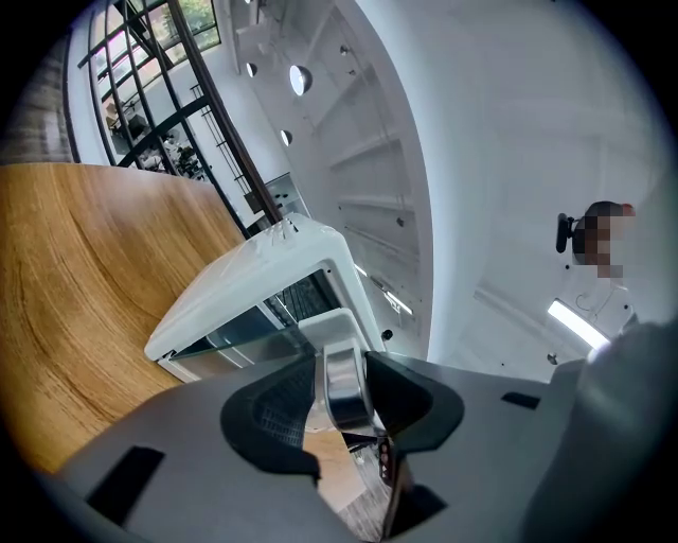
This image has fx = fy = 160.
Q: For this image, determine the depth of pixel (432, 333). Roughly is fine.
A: 251 centimetres
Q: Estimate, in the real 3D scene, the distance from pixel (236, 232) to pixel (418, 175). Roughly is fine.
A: 146 centimetres
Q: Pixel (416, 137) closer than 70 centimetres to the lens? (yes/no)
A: no
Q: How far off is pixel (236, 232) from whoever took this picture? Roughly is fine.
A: 70 centimetres
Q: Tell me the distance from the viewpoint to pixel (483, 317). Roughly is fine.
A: 243 centimetres
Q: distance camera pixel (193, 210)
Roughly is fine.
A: 37 centimetres
